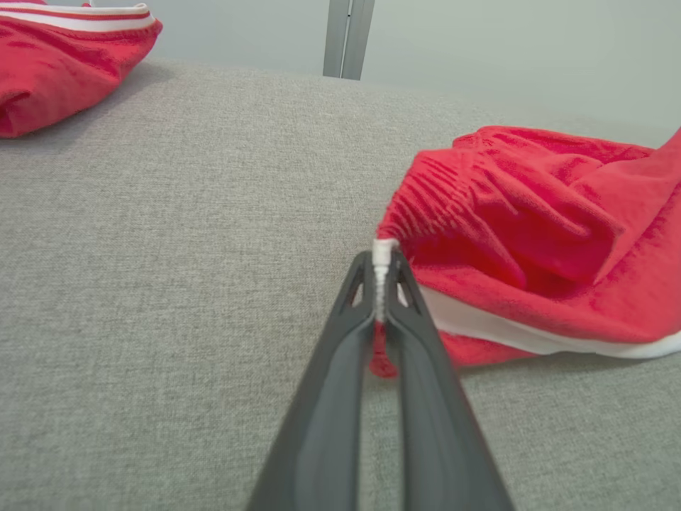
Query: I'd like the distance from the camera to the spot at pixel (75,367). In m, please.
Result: 0.127
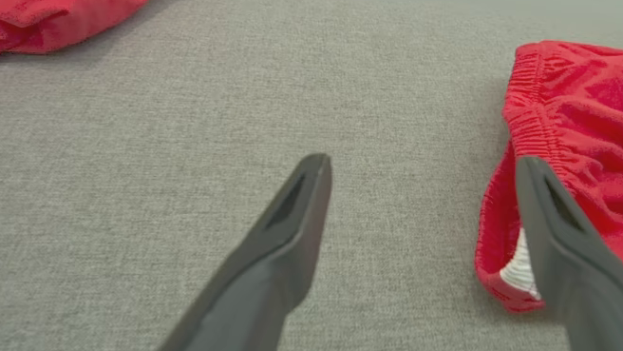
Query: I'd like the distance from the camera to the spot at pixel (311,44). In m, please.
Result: 0.320
